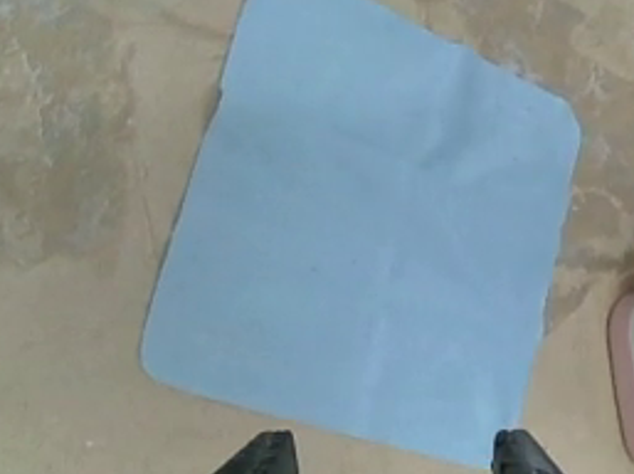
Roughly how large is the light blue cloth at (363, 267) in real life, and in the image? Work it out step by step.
Actual size ≈ 13.5 cm
Opposite edges: (316, 423), (435, 36)
Size in the image = √((435 − 316)² + (423 − 36)²) = 405 px
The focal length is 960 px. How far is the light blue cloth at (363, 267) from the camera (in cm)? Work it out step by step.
Depth = focal length × actual size ÷ size in the image = 960 × 13.5 ÷ 405 = 32.0 cm
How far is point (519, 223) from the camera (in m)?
0.344
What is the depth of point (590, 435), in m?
0.360
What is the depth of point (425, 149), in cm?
32.3
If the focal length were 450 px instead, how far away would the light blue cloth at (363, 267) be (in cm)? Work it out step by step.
Depth = focal length × actual size ÷ size in the image = 450 × 13.5 ÷ 405 = 15.0 cm
